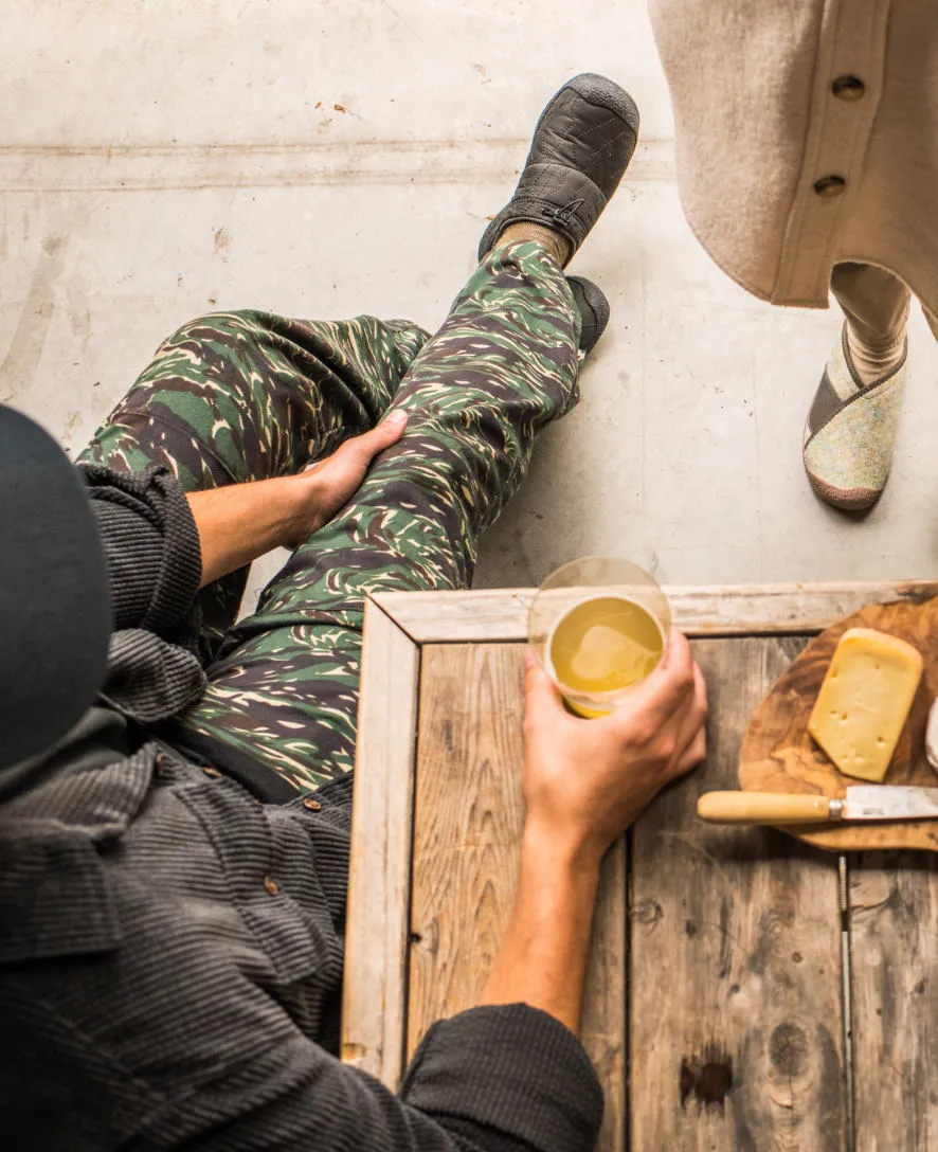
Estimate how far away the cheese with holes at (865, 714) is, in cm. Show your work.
Opposite edges: (891, 635), (839, 771)
True size ≈ 10.7 cm
Size in the image = √((891 − 839)² + (771 − 635)²) = 146 px
Focal length ≈ 990 px
Depth = focal length × true size / size in the image = 990 × 10.7 / 146 = 72.6 cm
